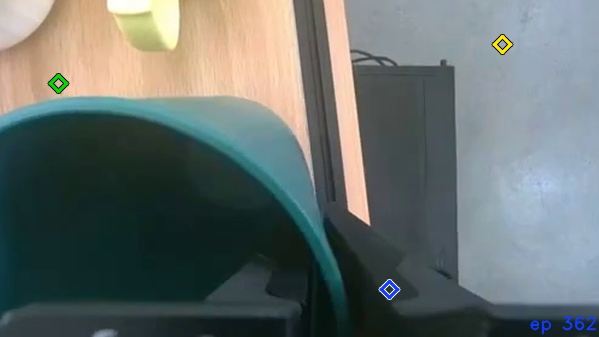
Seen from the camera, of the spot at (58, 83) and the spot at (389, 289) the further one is the spot at (58, 83).
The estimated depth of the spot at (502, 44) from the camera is one hundred eleven centimetres.
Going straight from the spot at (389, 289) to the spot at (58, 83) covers nineteen centimetres.
